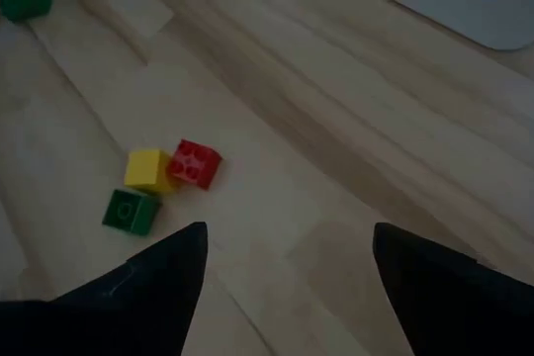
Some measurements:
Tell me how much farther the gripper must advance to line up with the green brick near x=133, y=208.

5.5 inches

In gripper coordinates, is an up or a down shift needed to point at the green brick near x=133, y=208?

down

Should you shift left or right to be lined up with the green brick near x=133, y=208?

left

